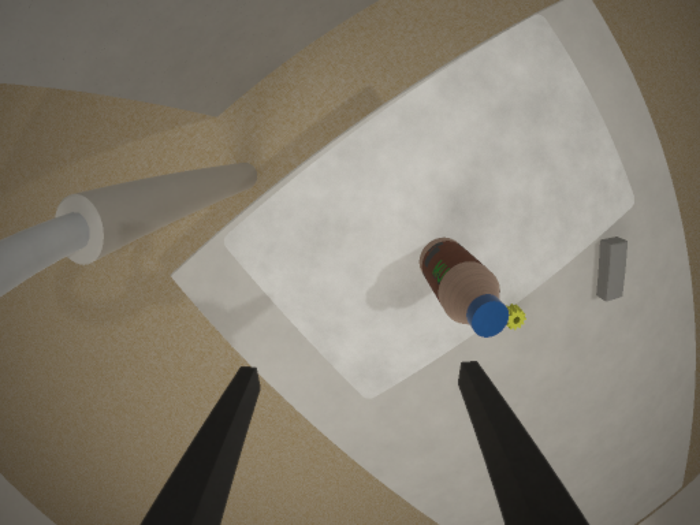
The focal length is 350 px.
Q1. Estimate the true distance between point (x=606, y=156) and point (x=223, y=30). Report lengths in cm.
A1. The distance of point (x=606, y=156) from point (x=223, y=30) is about 68.9 centimeters.

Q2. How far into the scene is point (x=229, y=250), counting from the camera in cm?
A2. The depth of point (x=229, y=250) is 37.0 centimeters.

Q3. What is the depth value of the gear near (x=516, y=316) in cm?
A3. The z-distance from the camera to the gear near (x=516, y=316) is 37.8 centimeters.

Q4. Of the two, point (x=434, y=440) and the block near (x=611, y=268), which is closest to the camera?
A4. Looking at point (x=434, y=440) and the block near (x=611, y=268), what sits nearer the lens is the block near (x=611, y=268).

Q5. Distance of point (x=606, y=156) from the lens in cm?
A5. Point (x=606, y=156) appears at a camera distance of 33.7 centimeters.

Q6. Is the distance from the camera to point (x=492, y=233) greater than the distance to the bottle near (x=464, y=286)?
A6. yep

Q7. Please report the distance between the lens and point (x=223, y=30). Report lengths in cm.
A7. By my estimate, point (x=223, y=30) is 56.0 centimeters from the camera.

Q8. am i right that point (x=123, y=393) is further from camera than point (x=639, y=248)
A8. yep

